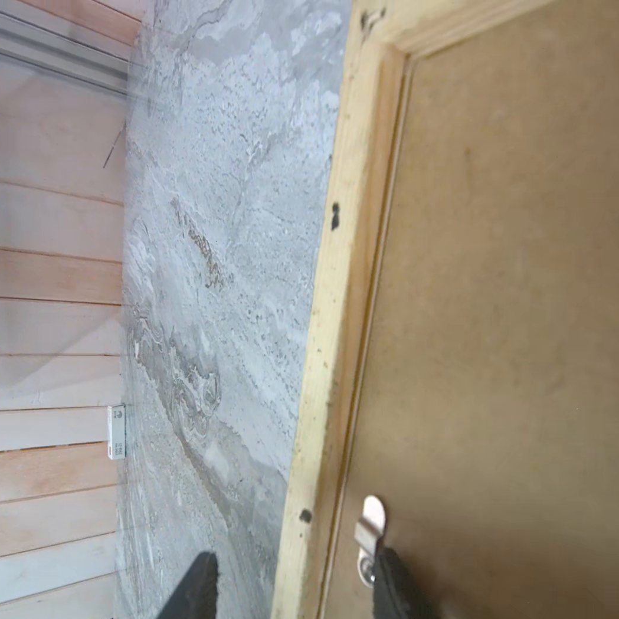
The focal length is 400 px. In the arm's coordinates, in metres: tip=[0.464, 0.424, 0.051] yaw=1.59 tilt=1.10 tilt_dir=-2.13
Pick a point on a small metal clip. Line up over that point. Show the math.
Small metal clip: pixel (368, 527)
Where the gripper would land: (360, 550)
Gap right in the picture ≈ 0.003 m
Gap up in the picture ≈ 0.007 m
Picture right, in the arm's axes = (cos(yaw), sin(yaw)) = (cos(1.59), sin(1.59)) = (-0.019, 1.000)
Picture up, in the arm's axes = (-sin(yaw), cos(yaw)) = (-1.000, -0.019)
Move = gap right · picture right + gap up · picture up = 0.003 · (-0.019, 1.000) + 0.007 · (-1.000, -0.019) = (-0.007, 0.003) m
New position = tip + move = (0.464, 0.424) + (-0.007, 0.003) = (0.457, 0.427) m
Length of the move = √((-0.007)² + 0.003²) = 0.008 m
Lined up to begin with (within 0.02 m)? 0.008 < 0.02, so yes
